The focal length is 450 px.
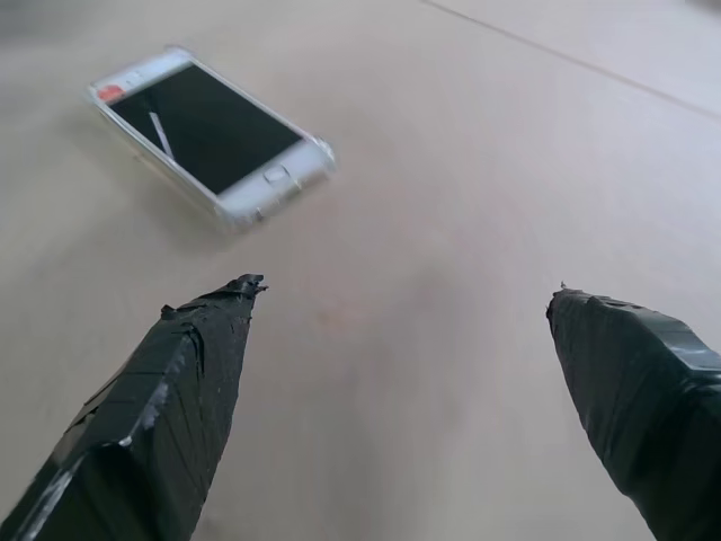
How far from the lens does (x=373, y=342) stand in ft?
0.49

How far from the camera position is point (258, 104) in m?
0.22

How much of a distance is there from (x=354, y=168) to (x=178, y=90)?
4.01 inches

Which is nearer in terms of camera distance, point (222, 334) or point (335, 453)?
point (222, 334)

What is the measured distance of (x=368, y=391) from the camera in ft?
0.45

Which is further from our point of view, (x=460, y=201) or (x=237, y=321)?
(x=460, y=201)

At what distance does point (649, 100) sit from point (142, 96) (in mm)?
261

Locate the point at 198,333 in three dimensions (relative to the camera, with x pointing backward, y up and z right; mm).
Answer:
(-72, -10, -25)

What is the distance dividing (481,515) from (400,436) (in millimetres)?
29

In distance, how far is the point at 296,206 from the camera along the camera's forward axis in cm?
18.9

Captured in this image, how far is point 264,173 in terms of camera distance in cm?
19.3

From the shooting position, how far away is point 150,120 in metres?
0.21

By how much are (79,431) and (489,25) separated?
0.30 meters

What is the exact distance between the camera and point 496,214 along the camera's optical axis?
18.2 cm

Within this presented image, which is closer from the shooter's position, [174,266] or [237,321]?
[237,321]

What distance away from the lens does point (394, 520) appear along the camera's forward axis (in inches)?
4.54

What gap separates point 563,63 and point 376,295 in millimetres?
189

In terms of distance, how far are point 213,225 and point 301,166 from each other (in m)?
0.05

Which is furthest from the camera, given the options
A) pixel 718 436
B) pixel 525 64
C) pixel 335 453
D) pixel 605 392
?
pixel 525 64

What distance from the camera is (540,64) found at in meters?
0.25

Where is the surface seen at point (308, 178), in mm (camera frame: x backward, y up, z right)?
(-195, 40, -20)

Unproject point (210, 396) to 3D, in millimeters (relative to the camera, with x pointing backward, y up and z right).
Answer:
(-75, -21, -24)

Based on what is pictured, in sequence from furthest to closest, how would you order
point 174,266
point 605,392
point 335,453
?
1. point 174,266
2. point 335,453
3. point 605,392
